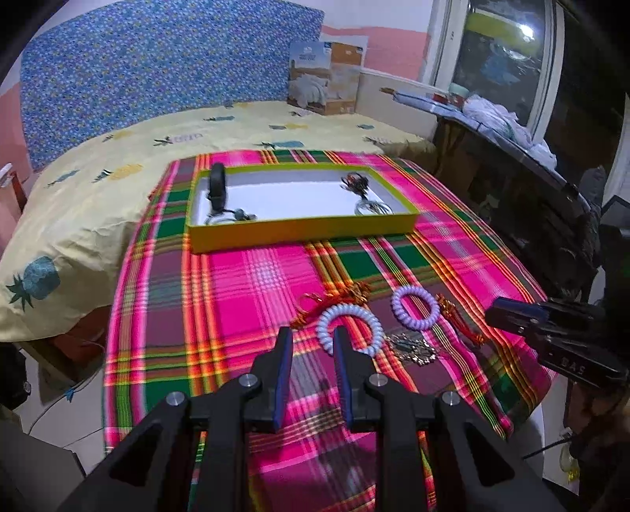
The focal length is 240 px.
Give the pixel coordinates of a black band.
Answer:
[217, 185]

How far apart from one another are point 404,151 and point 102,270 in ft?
3.85

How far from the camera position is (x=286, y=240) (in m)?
0.25

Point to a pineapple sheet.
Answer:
(79, 197)

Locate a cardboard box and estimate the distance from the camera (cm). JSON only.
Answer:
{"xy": [327, 77], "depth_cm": 110.1}

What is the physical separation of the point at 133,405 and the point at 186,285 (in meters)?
0.12

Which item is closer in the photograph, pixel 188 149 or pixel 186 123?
pixel 188 149

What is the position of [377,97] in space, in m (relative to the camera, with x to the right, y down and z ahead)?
(0.436, -1.139, 1.249)

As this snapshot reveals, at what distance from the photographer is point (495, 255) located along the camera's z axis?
0.32 m

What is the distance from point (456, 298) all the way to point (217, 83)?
5.174 feet

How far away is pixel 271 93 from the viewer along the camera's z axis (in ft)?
4.36

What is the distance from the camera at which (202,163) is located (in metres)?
0.39

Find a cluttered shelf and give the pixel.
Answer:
[512, 130]

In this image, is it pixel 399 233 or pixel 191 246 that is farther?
pixel 399 233

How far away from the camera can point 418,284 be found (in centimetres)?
24.6

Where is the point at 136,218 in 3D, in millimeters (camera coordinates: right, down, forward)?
(-360, -107, 396)

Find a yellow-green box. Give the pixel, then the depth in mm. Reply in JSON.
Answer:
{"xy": [299, 233], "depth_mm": 253}

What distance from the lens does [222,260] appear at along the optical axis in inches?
9.01

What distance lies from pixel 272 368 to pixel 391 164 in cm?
55.1

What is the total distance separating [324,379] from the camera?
0.16 meters

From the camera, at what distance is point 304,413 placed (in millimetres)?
141

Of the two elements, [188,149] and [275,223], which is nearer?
[275,223]
